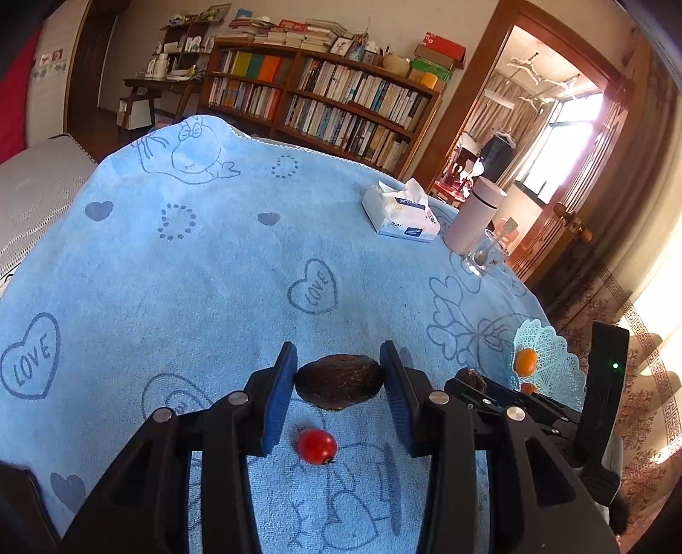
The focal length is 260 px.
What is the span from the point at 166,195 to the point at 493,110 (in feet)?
17.691

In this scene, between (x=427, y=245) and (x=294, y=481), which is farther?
(x=427, y=245)

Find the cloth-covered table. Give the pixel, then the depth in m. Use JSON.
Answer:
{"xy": [192, 277], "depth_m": 0.234}

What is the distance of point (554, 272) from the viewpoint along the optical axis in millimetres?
918

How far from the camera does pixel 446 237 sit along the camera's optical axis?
1.663 feet

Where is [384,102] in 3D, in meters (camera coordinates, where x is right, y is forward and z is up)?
(0.240, 1.125, 0.935)

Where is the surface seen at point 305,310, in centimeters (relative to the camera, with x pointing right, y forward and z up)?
(-3.4, 26.6, -2.9)

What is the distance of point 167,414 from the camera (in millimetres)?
62

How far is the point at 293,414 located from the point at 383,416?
0.082 meters

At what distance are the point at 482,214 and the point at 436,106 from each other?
989mm

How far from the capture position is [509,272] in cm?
53.1

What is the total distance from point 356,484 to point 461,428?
0.154 metres

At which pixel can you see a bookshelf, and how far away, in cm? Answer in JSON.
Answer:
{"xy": [323, 98], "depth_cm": 121.3}

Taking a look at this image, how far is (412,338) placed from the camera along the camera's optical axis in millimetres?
296

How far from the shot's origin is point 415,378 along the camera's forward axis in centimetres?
9.1

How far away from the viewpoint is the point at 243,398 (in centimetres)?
7.5

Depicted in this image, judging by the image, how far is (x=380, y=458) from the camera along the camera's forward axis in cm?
18.3

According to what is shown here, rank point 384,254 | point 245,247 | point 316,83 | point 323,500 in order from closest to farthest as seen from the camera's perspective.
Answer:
1. point 323,500
2. point 245,247
3. point 384,254
4. point 316,83

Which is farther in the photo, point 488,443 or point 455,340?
point 455,340

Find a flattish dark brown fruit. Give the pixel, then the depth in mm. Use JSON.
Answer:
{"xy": [338, 381], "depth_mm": 107}

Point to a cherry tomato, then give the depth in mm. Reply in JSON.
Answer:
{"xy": [316, 445], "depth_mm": 161}
